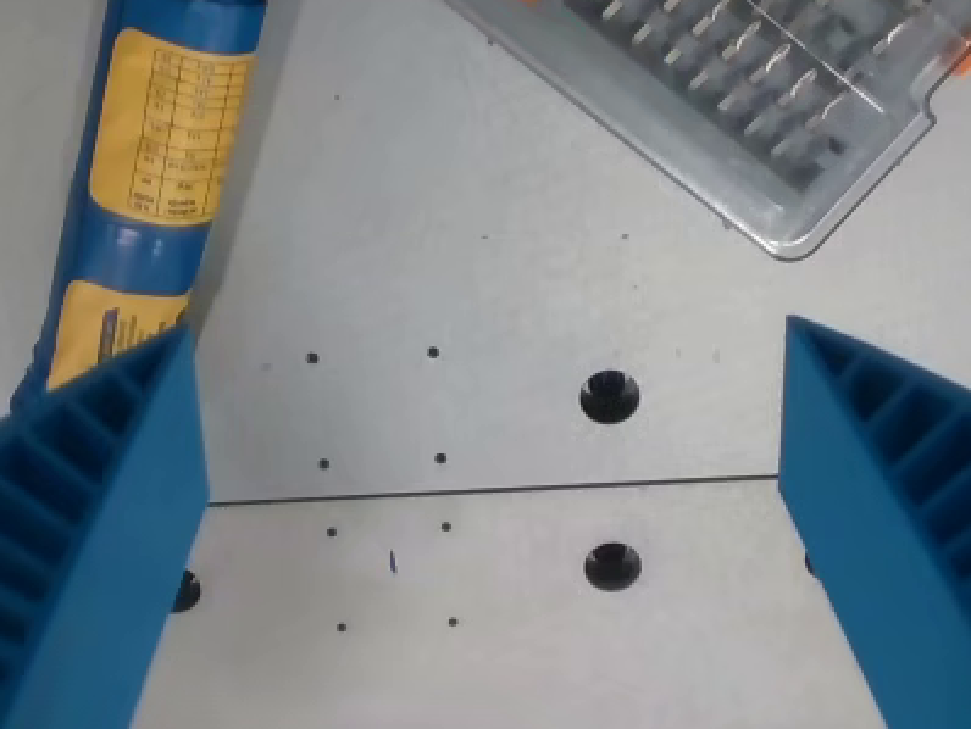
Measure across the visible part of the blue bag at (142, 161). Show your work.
Real size ≈ 3.8 cm
Endpoints: (81, 147), (224, 181)
Size in the image = √((224 − 81)² + (181 − 147)²) = 147 px
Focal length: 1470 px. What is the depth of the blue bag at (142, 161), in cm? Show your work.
Depth = focal length × real size / size in the image = 1470 × 3.8 / 147 = 38.0 cm
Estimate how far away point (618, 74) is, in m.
0.390
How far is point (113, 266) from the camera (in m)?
0.394
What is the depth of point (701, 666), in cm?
49.3
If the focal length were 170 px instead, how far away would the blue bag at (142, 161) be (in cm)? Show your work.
Depth = focal length × real size / size in the image = 170 × 3.8 / 147 = 4.4 cm
